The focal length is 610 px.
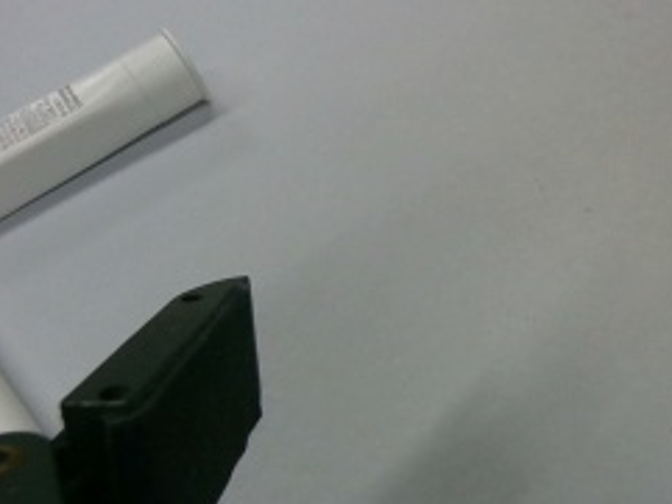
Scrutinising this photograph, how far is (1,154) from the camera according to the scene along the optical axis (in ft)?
0.66

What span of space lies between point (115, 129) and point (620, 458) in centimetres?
18.1

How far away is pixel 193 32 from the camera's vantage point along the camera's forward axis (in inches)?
9.98

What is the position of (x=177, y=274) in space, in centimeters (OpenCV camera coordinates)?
(-4.6, 0.7, 18.8)

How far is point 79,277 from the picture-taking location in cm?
19.5

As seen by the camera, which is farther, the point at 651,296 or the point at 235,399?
the point at 651,296

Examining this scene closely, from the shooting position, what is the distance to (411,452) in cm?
14.2

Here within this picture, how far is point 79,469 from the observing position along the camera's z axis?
7.0cm

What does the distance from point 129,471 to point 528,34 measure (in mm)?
203

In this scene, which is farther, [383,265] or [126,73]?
[126,73]

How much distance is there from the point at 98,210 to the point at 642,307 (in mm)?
169

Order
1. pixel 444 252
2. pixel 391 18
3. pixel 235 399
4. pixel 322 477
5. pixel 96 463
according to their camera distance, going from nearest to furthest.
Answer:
pixel 96 463, pixel 235 399, pixel 322 477, pixel 444 252, pixel 391 18

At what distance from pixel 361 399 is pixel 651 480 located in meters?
0.07

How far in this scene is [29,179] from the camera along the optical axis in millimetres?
208

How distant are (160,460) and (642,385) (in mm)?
116

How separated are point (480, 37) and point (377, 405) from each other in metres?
0.14

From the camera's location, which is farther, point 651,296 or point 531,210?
point 531,210

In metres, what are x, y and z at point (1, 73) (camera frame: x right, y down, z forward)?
(-0.129, -0.070, 0.261)

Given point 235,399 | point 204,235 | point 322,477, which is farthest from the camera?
point 204,235

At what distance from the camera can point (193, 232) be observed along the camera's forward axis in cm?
19.5

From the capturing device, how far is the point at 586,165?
0.583 feet

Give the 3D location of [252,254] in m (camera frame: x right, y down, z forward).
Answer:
(-0.024, 0.001, 0.186)

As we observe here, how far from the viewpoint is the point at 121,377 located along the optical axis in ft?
0.24
